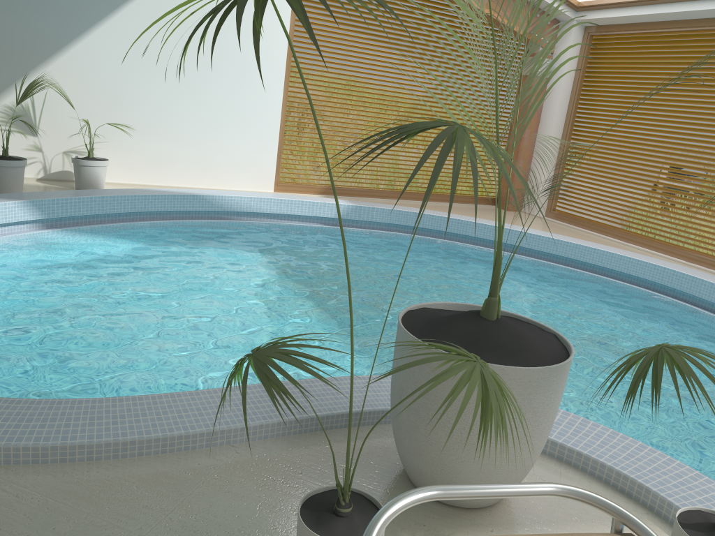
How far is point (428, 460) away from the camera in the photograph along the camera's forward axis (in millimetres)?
2230

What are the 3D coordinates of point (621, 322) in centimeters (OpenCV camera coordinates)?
(251, 51, 589)

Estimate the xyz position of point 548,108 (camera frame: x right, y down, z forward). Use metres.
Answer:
(3.07, -2.56, 9.95)

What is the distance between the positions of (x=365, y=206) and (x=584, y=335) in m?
3.88

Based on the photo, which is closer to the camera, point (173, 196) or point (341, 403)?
point (341, 403)

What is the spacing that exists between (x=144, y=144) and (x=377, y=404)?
6.23m

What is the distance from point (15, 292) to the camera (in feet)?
15.0

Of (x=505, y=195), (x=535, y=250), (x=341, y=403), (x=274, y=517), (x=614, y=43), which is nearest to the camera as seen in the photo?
(x=274, y=517)

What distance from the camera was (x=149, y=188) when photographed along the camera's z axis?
24.7 ft

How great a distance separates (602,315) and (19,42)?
7027 millimetres

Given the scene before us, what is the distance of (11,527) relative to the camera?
1932mm

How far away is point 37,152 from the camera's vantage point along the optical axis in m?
7.48

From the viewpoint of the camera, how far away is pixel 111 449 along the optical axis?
2322 millimetres

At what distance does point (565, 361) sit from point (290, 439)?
1191 mm

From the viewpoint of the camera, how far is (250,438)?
8.44 ft

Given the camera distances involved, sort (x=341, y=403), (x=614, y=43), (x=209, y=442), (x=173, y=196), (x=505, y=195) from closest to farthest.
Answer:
1. (x=209, y=442)
2. (x=341, y=403)
3. (x=173, y=196)
4. (x=614, y=43)
5. (x=505, y=195)

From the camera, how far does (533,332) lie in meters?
2.34

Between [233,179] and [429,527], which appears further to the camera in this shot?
[233,179]

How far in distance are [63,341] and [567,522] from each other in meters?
3.08

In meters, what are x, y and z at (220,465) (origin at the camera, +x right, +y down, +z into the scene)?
(-0.53, 0.76, 2.39)

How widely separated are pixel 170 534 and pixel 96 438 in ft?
1.77

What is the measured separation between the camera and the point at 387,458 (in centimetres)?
259

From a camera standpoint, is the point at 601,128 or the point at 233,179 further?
the point at 601,128
